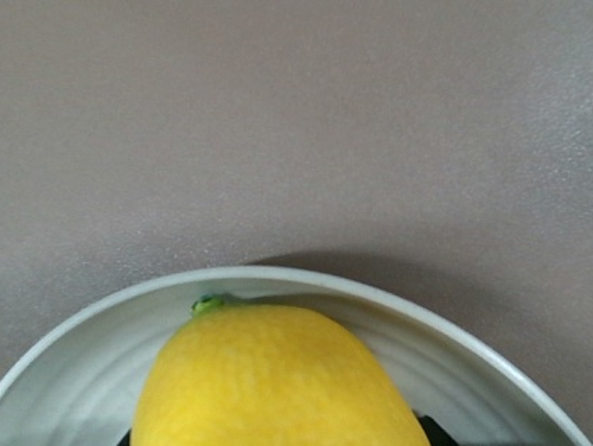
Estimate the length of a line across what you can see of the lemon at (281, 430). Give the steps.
Physical size ≈ 6.2 cm
Opposite edges: (132, 430), (421, 430)
Size in the image = 421 - 132 = 289 px
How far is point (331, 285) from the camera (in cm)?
14.5
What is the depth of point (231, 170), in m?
0.161
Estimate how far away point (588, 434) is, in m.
0.140
